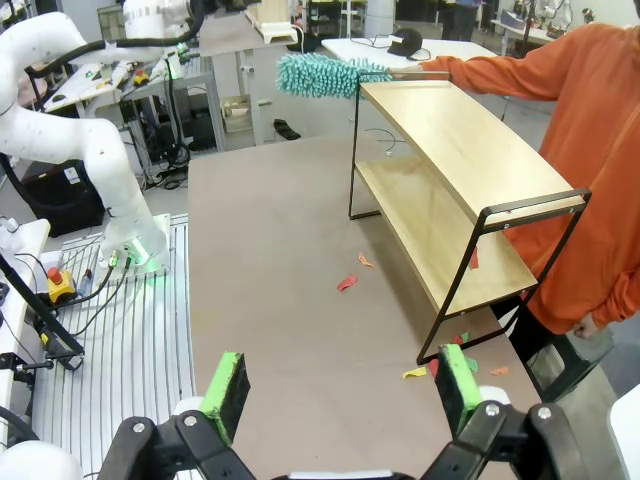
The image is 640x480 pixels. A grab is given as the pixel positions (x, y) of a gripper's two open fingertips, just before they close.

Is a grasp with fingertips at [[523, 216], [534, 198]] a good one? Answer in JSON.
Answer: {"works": false, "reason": "slips"}

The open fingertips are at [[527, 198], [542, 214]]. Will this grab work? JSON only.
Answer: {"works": true}

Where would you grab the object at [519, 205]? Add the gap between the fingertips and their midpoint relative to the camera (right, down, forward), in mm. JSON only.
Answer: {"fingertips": [[516, 195], [542, 220]], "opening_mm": 48, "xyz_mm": [255, -50, 384]}

